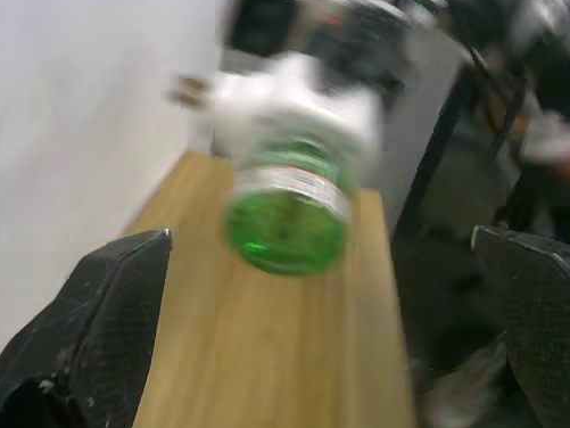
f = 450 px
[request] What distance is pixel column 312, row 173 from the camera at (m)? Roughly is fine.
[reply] Roughly 0.17 m
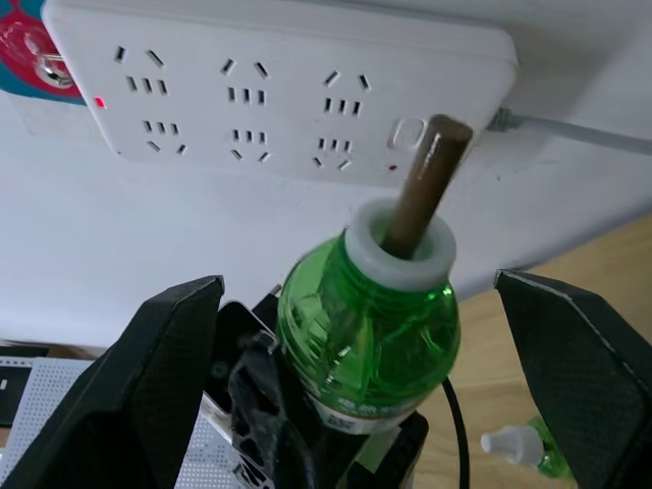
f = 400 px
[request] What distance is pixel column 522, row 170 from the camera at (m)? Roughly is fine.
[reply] Roughly 0.26 m
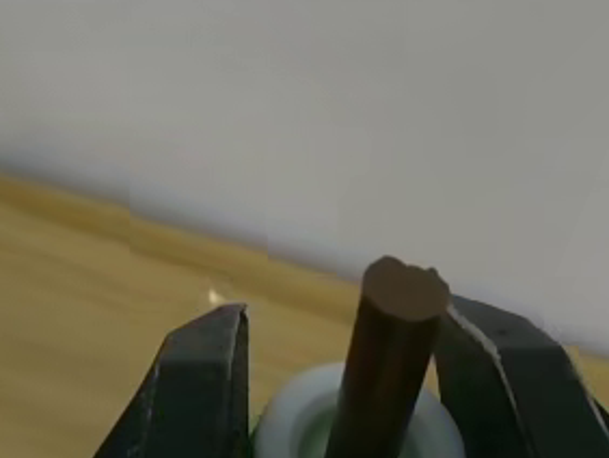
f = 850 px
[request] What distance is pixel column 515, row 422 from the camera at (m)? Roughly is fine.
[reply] Roughly 0.07 m
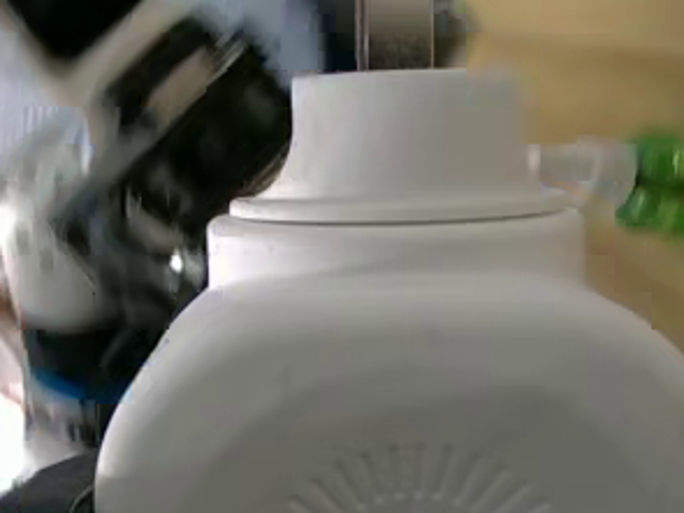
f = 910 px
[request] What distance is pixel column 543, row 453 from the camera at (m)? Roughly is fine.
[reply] Roughly 0.07 m
